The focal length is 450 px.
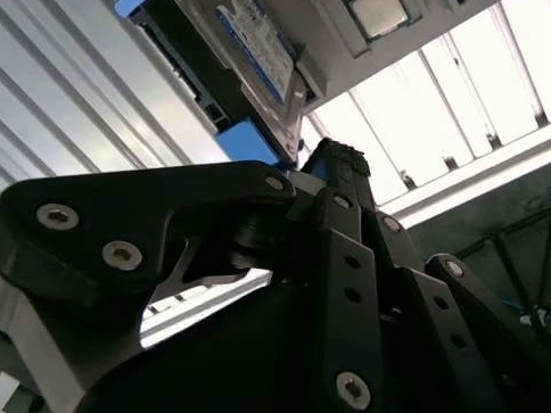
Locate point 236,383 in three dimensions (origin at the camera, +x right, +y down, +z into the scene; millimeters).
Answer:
(-6, 25, 66)

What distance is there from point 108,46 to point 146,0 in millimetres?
194

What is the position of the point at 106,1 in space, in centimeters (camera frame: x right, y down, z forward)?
(-12.7, -15.4, 34.3)

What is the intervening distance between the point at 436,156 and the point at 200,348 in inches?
13.95

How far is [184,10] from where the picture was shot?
0.631 feet

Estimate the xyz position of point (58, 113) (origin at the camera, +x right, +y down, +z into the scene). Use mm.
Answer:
(-187, -81, 400)

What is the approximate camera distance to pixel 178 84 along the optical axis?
37.4 cm

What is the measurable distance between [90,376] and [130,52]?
342 millimetres

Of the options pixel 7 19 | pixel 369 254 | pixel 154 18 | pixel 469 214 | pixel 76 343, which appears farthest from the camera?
pixel 469 214

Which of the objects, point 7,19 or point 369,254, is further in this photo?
point 7,19

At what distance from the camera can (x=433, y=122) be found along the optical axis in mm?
367

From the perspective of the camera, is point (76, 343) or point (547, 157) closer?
point (76, 343)

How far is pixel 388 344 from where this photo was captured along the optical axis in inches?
3.45

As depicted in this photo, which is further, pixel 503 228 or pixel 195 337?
pixel 503 228

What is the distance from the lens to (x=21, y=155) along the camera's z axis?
42.9cm

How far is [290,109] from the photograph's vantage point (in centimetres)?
25.6

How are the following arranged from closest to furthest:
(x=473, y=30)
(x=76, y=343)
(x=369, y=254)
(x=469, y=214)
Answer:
(x=76, y=343) < (x=369, y=254) < (x=473, y=30) < (x=469, y=214)

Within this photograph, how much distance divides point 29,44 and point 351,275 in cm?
38.0

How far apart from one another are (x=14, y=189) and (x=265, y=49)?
0.215 meters

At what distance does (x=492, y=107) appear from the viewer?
352 millimetres

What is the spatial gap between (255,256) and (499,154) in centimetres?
33.4

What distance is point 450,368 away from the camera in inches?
2.90

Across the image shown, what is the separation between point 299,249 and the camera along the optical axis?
0.355 ft
